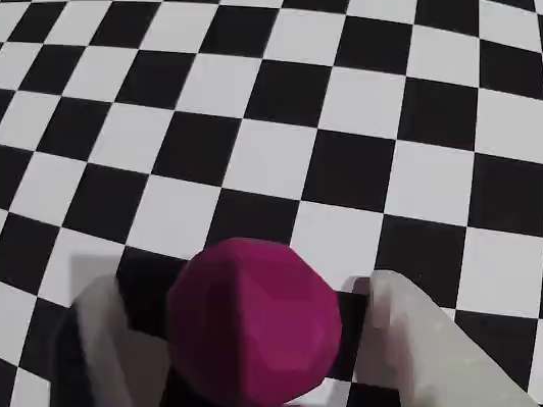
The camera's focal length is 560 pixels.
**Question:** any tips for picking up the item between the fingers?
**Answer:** Center it between the fingers and close gently so it doesn't roll or slip out.

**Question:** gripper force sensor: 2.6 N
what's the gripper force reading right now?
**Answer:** The gripper force sensor reads 2.6 N.

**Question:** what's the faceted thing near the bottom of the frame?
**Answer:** It's a magenta, roughly round object with flat faces, like a polyhedron.

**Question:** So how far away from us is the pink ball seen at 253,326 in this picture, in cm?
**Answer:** 9.1cm

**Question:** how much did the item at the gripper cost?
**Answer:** Can't tell from a photo.

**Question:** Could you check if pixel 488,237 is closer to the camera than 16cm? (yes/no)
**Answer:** yes

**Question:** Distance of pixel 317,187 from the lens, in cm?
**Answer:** 13.4cm

